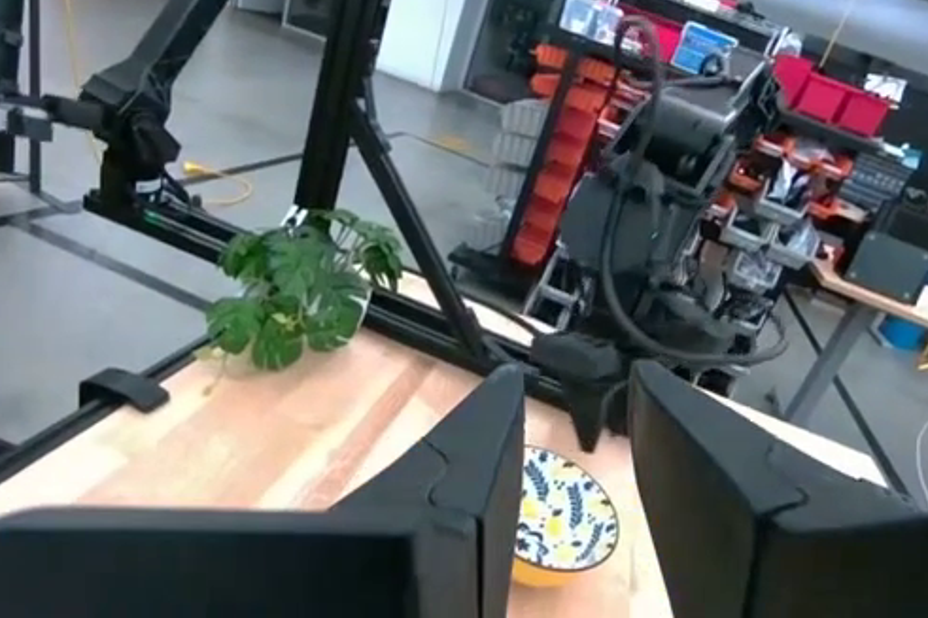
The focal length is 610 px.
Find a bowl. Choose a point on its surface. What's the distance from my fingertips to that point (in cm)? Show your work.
Where the fingertips would meet: pixel (571, 386), depth ≈ 10.9 cm
Bowl: pixel (569, 530), depth ≈ 45.8 cm
Forward = object depth - fingertip depth = 45.8 - 10.9 = 34.9 cm
Right of the fingertips ≈ 3.3 cm
Down from the fingertips ≈ 16.7 cm
Distance = sqrt(forward^2 + right^2 + down^2) = sqrt(34.9^2 + 3.3^2 + 16.7^2) = 38.8 cm
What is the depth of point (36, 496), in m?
0.381
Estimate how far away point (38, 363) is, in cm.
170.4
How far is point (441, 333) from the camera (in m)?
0.688
